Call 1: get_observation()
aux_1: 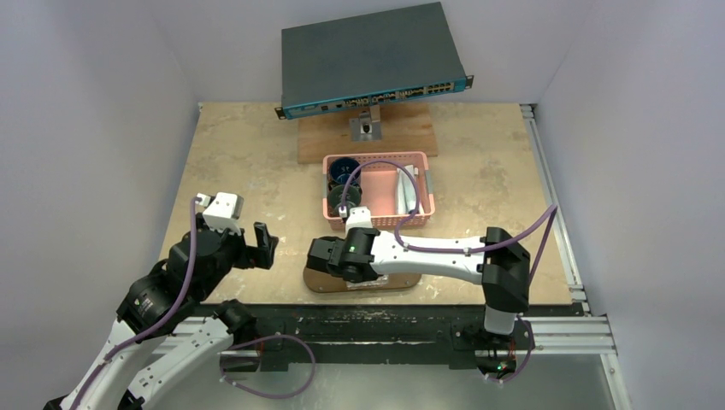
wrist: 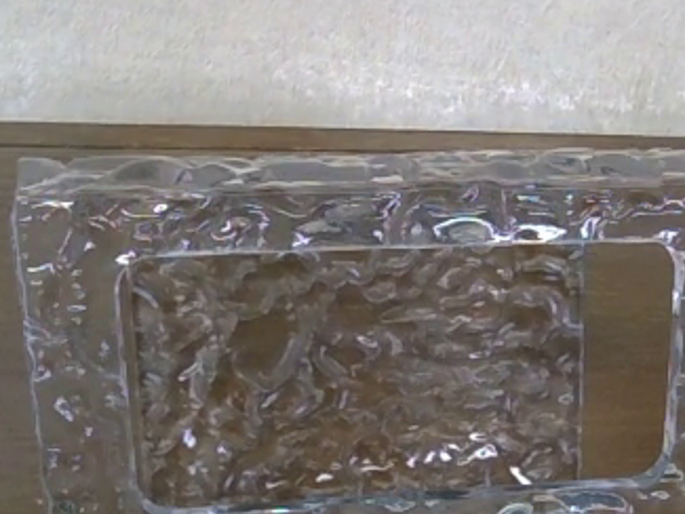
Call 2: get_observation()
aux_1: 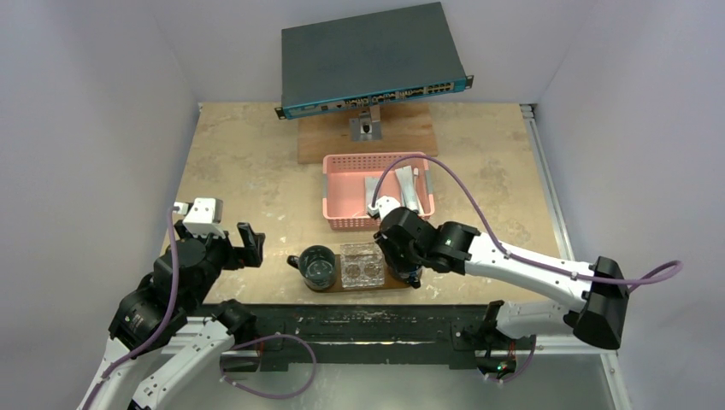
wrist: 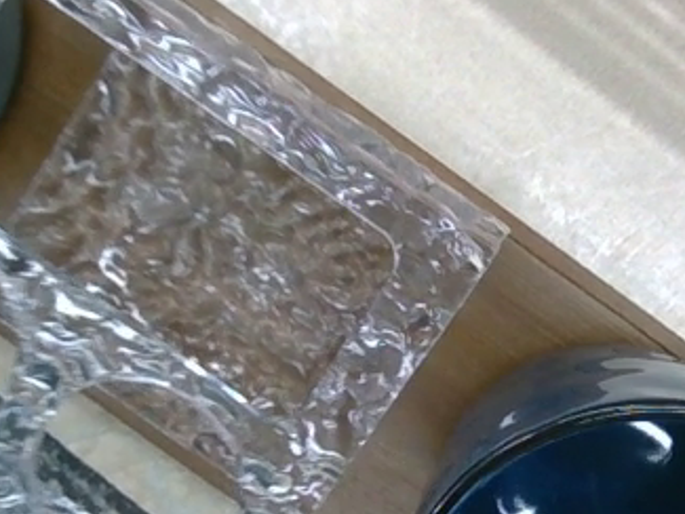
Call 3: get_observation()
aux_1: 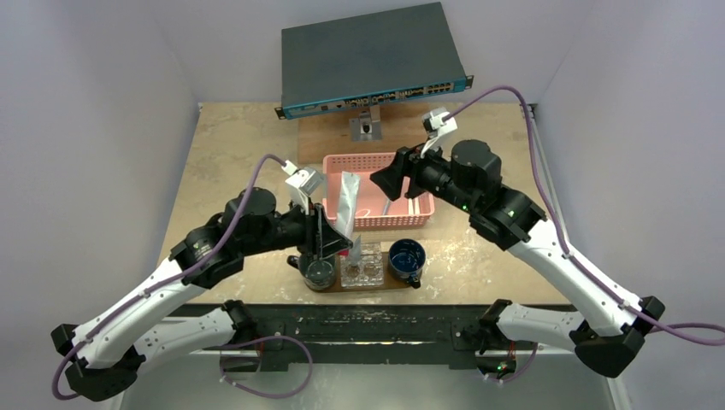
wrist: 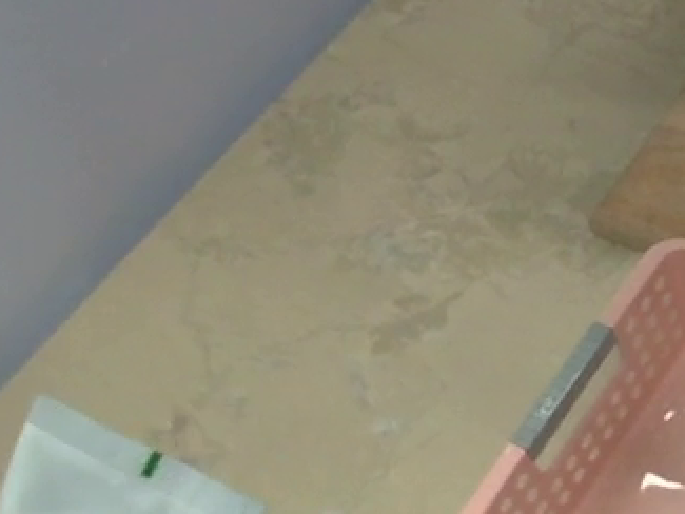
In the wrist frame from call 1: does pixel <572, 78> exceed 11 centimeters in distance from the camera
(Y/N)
Y
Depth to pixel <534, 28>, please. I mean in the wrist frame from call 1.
22.7 centimeters
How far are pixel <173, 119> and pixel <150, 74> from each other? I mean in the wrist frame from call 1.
1.1 centimeters
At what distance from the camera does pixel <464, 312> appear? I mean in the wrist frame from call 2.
22.5 centimeters
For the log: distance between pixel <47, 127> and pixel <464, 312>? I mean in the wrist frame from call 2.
11.3 centimeters
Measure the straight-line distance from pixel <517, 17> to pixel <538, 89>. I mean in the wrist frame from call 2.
2.0 centimeters
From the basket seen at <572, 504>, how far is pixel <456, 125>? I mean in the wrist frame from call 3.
34.5 centimeters
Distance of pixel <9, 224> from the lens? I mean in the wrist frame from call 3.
76.6 centimeters
